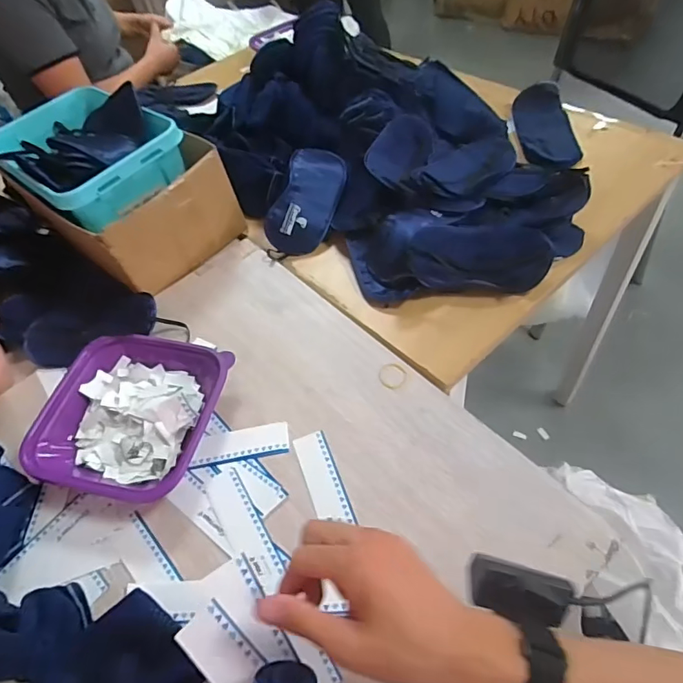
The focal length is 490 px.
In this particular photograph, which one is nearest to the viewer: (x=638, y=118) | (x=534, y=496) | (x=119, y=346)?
(x=534, y=496)

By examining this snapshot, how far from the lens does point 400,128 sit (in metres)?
0.731

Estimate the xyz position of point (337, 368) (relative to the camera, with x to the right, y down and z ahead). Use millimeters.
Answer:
(-5, 33, 587)

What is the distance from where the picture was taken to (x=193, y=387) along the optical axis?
22.76 inches

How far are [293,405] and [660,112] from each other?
1.290m

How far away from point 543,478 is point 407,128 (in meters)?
0.531

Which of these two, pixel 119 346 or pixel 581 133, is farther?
pixel 581 133

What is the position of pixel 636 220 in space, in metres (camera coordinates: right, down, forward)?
(0.537, -0.220, 0.898)

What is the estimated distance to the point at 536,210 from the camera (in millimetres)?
661

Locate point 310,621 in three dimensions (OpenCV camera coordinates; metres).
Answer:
(-0.019, 0.169, 0.298)

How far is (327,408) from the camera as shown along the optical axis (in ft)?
1.833

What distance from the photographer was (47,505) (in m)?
0.521

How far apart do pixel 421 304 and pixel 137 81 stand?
3.678 ft

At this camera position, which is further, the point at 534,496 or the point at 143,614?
the point at 534,496

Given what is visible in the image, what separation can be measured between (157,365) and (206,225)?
0.227m

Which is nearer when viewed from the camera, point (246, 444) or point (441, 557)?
point (441, 557)

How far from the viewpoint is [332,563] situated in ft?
1.013

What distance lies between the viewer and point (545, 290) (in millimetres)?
623

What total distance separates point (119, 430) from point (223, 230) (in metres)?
0.333

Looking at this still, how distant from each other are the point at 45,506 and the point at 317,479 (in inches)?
11.43

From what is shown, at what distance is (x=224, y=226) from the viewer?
0.737m

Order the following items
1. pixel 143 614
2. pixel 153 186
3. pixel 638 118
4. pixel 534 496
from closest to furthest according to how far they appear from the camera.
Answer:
pixel 143 614 < pixel 534 496 < pixel 153 186 < pixel 638 118

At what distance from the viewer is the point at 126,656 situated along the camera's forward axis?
0.408m
